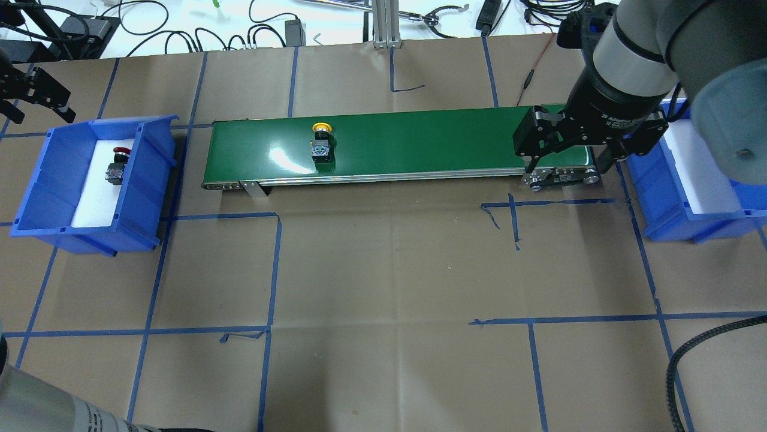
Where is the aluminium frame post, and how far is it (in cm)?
(386, 14), 97.8 cm
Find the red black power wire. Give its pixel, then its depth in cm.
(528, 79), 100.1 cm
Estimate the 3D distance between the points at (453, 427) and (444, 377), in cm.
7.9
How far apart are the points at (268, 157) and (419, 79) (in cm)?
42.0
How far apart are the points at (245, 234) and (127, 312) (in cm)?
27.0
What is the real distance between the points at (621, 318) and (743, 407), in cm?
22.3
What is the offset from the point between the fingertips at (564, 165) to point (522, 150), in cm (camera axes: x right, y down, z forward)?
-7.0, -1.2, -5.2
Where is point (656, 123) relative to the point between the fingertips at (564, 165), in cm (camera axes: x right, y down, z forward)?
5.6, -3.3, -9.6
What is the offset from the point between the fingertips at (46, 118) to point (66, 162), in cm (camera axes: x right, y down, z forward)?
-9.7, 5.2, 17.2
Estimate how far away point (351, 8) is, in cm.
122.7
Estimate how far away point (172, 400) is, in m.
0.749
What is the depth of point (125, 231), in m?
0.782
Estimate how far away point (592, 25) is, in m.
0.411
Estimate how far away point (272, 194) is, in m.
0.914
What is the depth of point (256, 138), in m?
0.900
